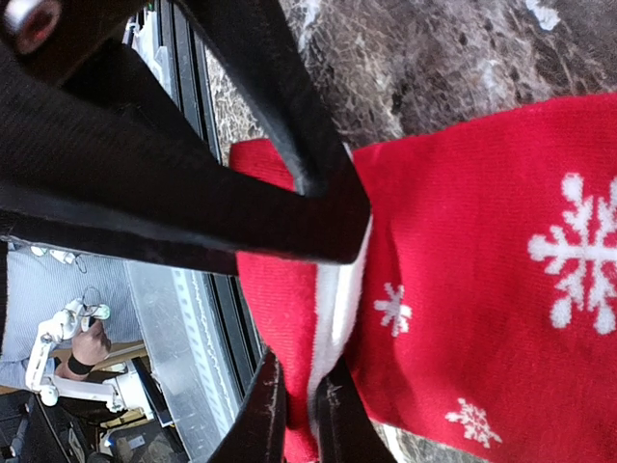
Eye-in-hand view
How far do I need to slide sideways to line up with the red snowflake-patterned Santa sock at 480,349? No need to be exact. right: 4 cm
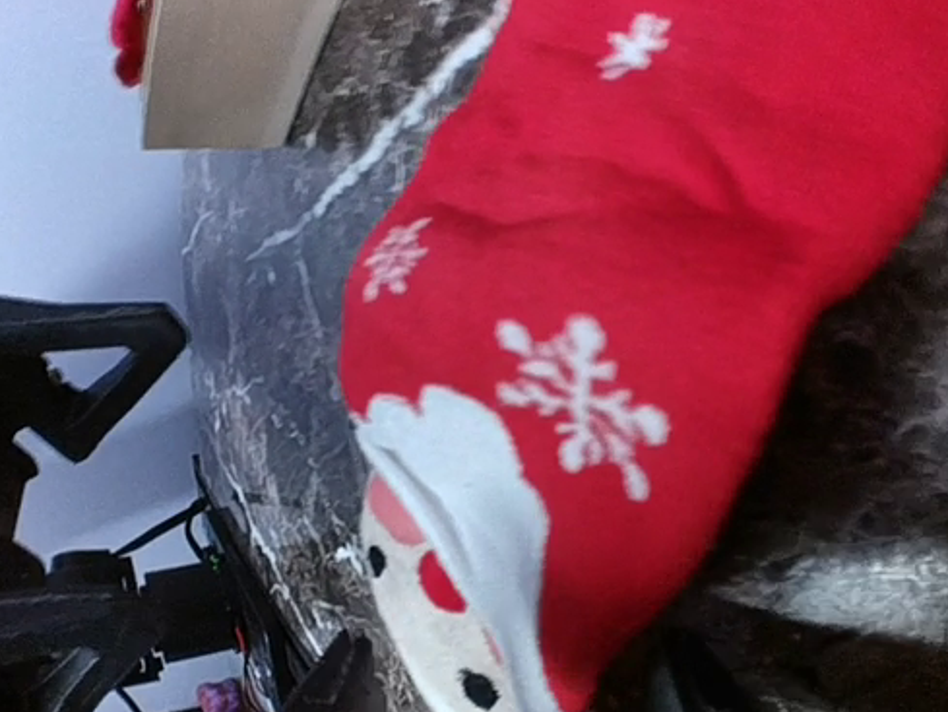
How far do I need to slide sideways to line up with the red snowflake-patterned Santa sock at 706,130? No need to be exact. right: 2 cm
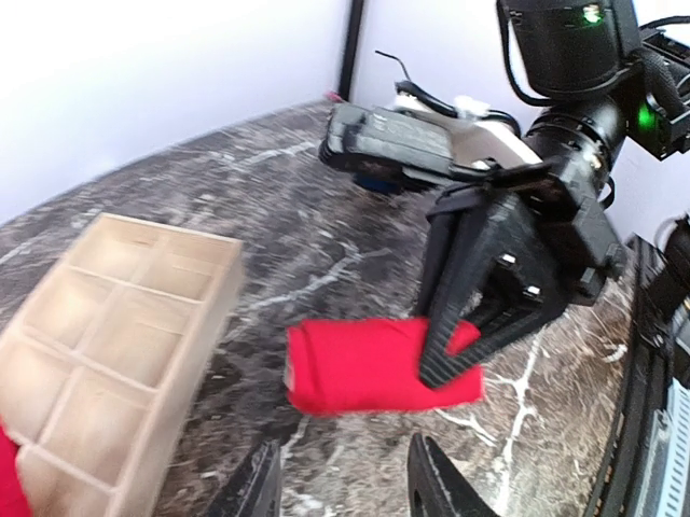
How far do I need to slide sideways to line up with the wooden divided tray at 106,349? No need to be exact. left: 19 cm
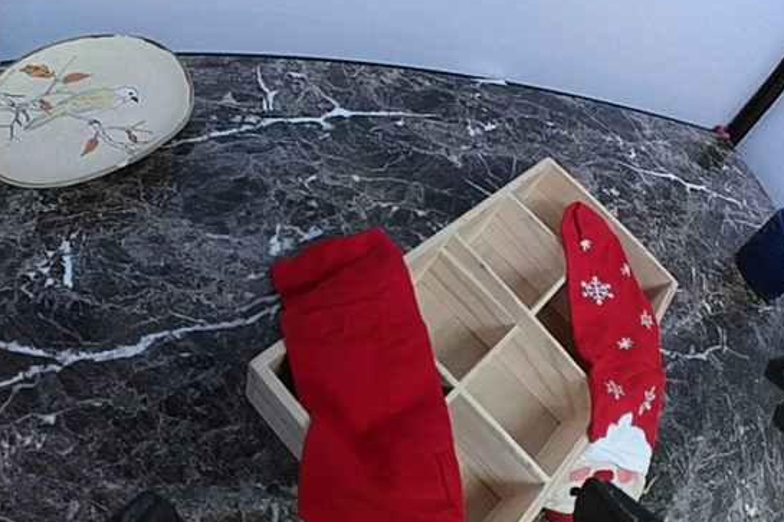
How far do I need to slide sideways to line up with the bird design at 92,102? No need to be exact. left: 24 cm
